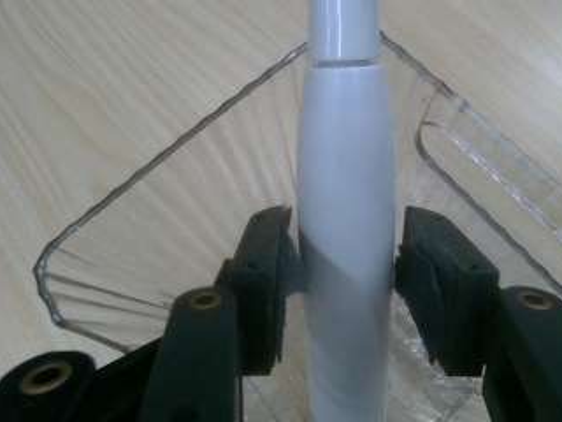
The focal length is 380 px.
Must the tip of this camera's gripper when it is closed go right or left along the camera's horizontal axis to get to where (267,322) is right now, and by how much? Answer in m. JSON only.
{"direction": "left", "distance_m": 0.020}

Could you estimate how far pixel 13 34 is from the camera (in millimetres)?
251

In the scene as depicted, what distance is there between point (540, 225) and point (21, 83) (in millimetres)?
298

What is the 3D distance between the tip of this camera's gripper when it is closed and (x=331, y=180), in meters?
0.04

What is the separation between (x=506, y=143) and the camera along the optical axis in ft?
0.64

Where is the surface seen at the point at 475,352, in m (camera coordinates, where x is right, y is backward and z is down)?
(0.037, -0.070, 0.027)

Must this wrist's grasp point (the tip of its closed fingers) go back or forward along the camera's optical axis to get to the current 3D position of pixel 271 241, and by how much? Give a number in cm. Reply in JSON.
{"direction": "back", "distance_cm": 2.9}

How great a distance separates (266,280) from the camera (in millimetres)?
70

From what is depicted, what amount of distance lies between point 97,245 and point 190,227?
1.83 inches

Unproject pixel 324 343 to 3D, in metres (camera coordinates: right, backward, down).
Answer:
(0.011, -0.093, 0.033)

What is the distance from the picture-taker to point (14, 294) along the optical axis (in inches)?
7.53

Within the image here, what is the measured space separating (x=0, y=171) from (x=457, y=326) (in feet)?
0.78

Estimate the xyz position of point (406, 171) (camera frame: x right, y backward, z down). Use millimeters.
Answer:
(66, -195, -21)

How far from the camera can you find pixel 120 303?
0.18 metres

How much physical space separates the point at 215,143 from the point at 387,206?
146 millimetres

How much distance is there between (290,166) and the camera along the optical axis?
20.2 cm

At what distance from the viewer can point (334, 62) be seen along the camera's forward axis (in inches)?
2.87

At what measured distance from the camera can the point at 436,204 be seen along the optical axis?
187 millimetres

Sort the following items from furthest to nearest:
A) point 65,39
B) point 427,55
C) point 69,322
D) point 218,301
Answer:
point 65,39
point 427,55
point 69,322
point 218,301

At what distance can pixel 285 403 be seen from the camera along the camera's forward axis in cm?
16.2

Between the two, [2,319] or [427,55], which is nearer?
[2,319]

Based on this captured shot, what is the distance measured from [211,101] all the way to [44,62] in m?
0.11

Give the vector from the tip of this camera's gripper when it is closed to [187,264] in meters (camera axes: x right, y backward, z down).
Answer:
(-0.062, -0.077, 0.019)

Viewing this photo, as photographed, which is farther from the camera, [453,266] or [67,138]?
[67,138]

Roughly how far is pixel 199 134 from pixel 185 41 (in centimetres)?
6.8

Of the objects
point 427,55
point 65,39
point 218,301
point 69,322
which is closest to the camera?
point 218,301
